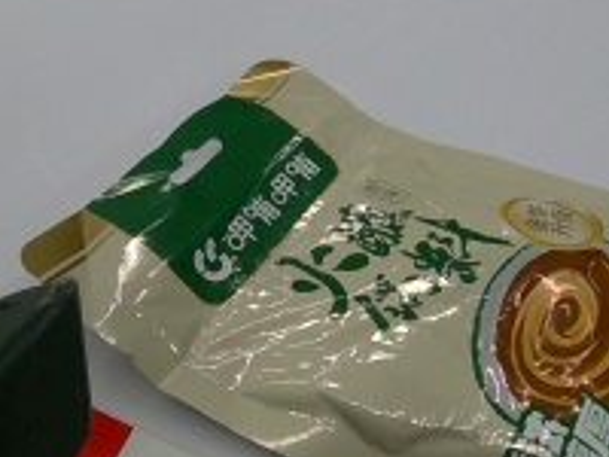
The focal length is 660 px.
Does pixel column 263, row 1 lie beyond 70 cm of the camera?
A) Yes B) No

B) No

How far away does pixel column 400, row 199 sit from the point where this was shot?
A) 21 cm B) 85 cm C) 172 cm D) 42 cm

A) 21 cm

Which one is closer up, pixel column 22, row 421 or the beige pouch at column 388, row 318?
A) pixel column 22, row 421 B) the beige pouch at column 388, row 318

A) pixel column 22, row 421

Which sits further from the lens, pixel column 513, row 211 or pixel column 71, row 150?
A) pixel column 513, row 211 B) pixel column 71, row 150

B) pixel column 71, row 150

